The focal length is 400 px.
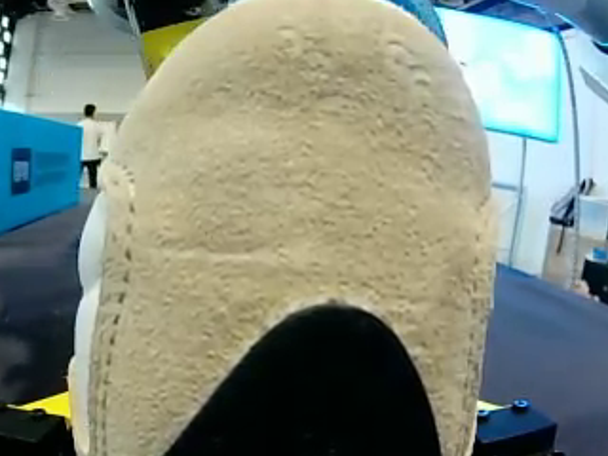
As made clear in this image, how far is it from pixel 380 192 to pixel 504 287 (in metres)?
0.397

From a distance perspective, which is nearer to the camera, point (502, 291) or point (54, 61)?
point (502, 291)

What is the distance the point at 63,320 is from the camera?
194mm

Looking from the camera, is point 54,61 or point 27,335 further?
point 54,61

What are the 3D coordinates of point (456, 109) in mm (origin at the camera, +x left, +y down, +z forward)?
(-24, -18, 58)

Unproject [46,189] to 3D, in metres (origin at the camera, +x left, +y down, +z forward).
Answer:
(0.354, -0.056, 0.472)

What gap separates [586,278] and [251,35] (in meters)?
2.688

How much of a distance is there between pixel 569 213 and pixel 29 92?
248.02 inches

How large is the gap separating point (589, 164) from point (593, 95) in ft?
1.887

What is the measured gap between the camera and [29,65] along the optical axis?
14.282ft

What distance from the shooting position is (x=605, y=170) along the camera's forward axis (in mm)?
2446

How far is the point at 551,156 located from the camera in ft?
9.332

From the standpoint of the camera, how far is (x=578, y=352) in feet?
0.743

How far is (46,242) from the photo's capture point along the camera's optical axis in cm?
34.9

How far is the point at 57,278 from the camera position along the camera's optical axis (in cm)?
25.8

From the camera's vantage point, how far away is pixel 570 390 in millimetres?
174

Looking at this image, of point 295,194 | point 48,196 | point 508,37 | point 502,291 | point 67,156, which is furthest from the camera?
point 508,37

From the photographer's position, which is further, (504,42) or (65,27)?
(65,27)

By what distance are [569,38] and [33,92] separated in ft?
20.702

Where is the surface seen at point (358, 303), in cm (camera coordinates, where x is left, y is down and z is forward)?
(-0.7, 1.0, 5.1)

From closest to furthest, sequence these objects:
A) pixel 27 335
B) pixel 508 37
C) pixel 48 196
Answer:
pixel 27 335
pixel 48 196
pixel 508 37

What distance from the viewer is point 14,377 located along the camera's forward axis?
0.426 ft

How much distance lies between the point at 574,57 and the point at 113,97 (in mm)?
5154
